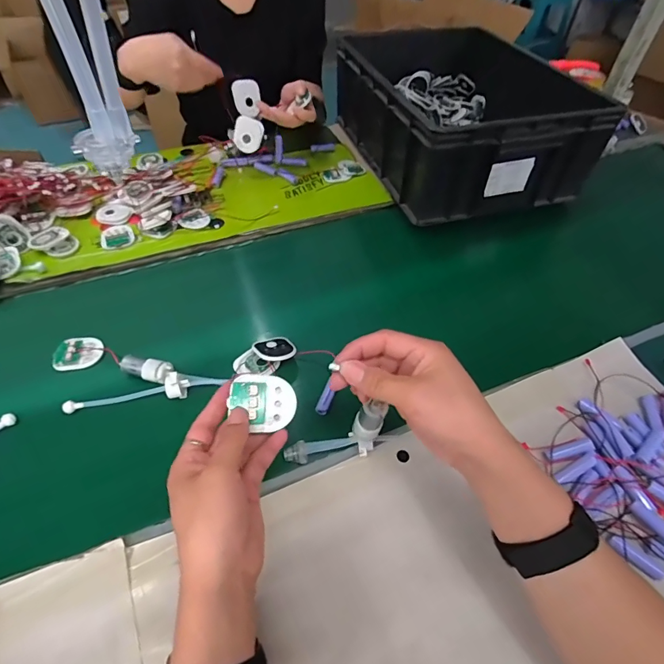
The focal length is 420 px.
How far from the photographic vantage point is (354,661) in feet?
1.162

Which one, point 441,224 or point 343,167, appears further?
point 343,167

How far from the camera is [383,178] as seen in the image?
0.829 m

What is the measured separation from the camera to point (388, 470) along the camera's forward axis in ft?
1.475

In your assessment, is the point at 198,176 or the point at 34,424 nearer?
the point at 34,424

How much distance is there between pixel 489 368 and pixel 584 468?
35.9cm

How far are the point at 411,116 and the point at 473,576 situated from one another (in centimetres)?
62.9

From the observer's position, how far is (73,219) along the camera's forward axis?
719mm

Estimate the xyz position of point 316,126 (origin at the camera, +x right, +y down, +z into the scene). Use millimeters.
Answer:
(-32, -437, 886)

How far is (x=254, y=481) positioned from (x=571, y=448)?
35.2 centimetres

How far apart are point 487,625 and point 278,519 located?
20.6cm

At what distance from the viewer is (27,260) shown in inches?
25.16

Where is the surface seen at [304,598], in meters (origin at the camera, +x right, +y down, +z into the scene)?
(-0.025, 0.241, 0.377)

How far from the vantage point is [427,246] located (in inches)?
30.76

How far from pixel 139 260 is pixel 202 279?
0.177 metres

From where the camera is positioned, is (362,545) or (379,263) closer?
(362,545)

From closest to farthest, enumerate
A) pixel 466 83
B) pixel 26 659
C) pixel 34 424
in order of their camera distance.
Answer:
1. pixel 26 659
2. pixel 34 424
3. pixel 466 83

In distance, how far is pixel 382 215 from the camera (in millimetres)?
791

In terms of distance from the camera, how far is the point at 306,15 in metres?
0.961

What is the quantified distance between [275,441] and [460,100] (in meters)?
0.989

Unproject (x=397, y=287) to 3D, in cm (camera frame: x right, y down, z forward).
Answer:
(13.4, -9.0, 84.4)

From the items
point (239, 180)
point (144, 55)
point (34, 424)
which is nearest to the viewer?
point (34, 424)

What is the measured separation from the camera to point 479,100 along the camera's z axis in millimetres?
1012
